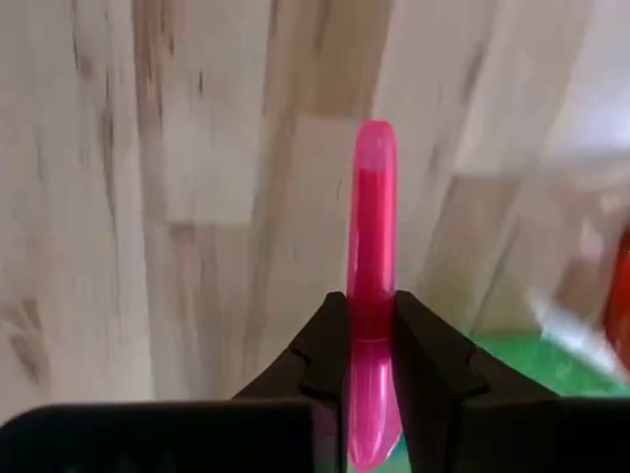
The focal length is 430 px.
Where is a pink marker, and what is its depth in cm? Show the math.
Pixel: (374, 431)
Opposite edges: (348, 296), (393, 295)
Size in pixels = √((393 - 348)² + (296 - 295)²) = 45 px
Real size ≈ 1.0 cm
Depth = focal length · real size / size in pixels = 430 · 1.0 / 45 = 9.6 cm
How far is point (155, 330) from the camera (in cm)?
20.2
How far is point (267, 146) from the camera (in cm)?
16.8
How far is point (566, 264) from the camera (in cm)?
24.4
